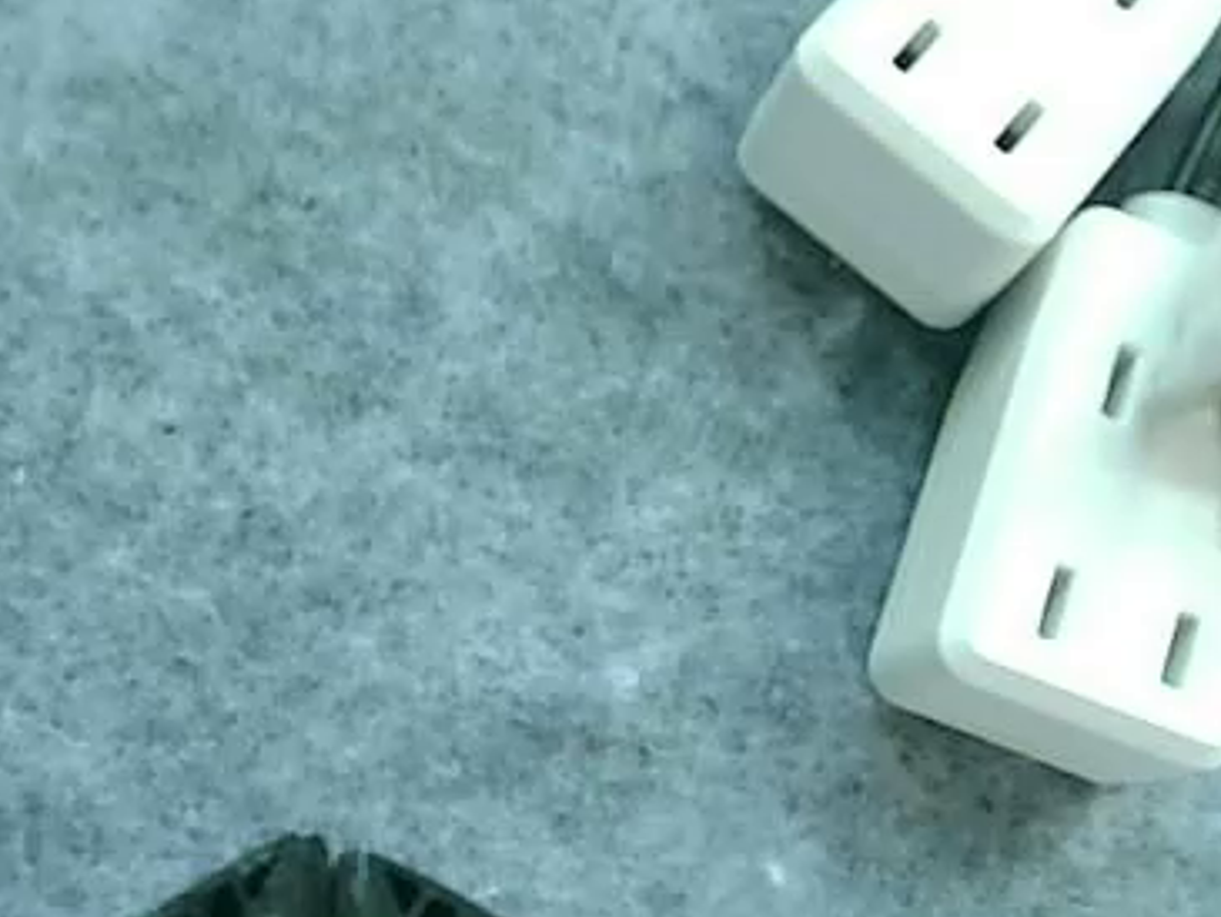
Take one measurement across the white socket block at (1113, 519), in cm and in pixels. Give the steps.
Physical span ≈ 5.4 cm
Opposite edges: (1036, 758), (1214, 211)
Apparent span = √((1214 - 1036)² + (758 - 211)²) = 575 px
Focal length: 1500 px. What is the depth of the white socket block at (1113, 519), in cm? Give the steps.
Distance = focal length × physical span / apparent span = 1500 × 5.4 / 575 = 14.1 cm
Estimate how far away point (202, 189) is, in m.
0.150
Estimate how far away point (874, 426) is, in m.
0.150
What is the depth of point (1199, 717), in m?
0.128
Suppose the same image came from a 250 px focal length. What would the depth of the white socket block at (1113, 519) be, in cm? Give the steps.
Distance = focal length × physical span / apparent span = 250 × 5.4 / 575 = 2.3 cm
